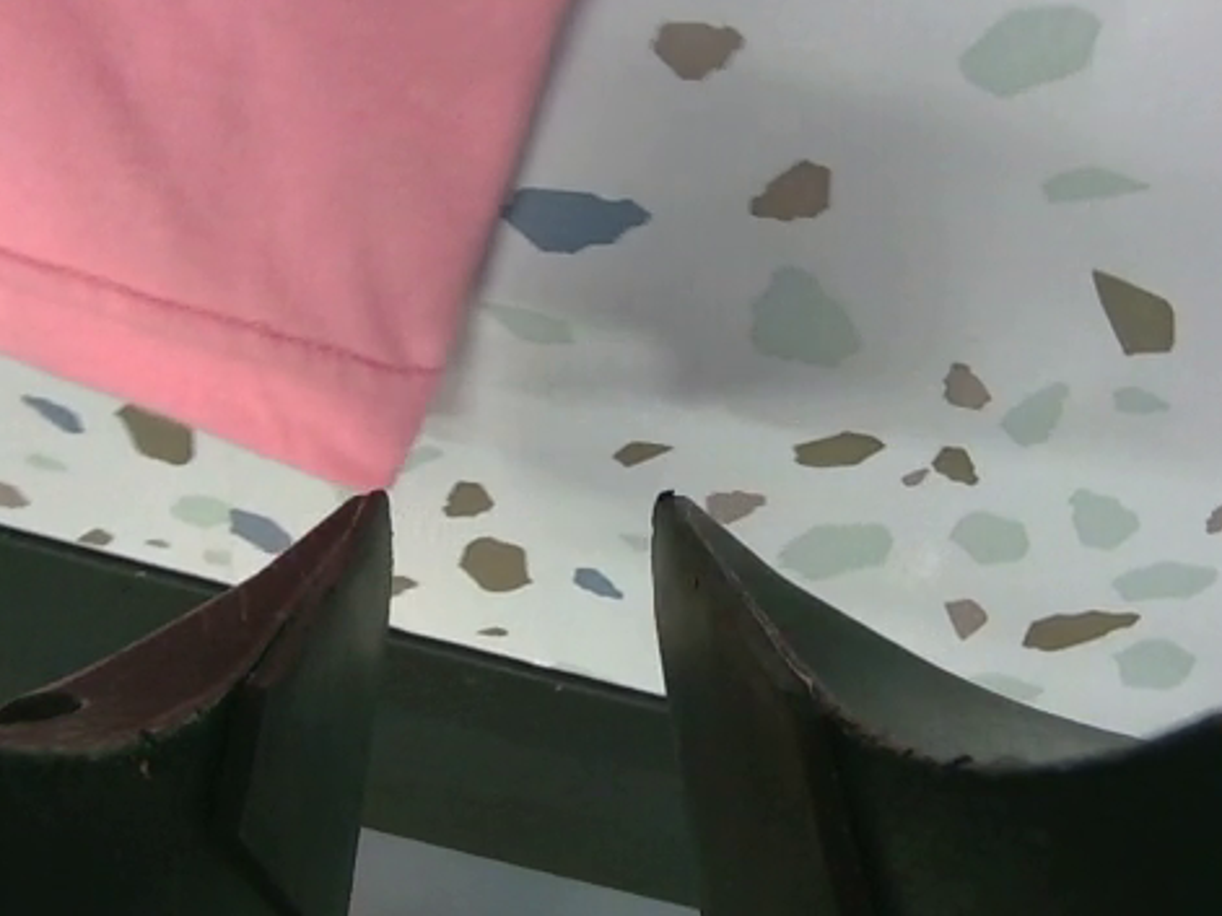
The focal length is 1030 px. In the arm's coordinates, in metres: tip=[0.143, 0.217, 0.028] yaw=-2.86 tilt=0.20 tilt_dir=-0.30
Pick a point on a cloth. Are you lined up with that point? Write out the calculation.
Cloth: pixel (120, 71)
Where the gripper would land: (547, 393)
Offset right in the image ≈ -0.057 m
Offset up in the image ≈ 0.054 m
Image right, in the arm's axes = (cos(yaw), sin(yaw)) = (cos(-2.86), sin(-2.86)) = (-0.961, -0.278)
Image up, in the arm's axes = (-sin(yaw), cos(yaw)) = (0.278, -0.961)
Move = offset right × image right + offset up × image up = -0.057 × (-0.961, -0.278) + 0.054 × (0.278, -0.961) = (0.070, -0.036) m
New position = tip + move = (0.143, 0.217) + (0.070, -0.036) = (0.213, 0.181) m
Length of the move = √(0.070² + (-0.036)²) = 0.079 m
Lined up (within 0.02 m)? 0.079 ≥ 0.02, so no
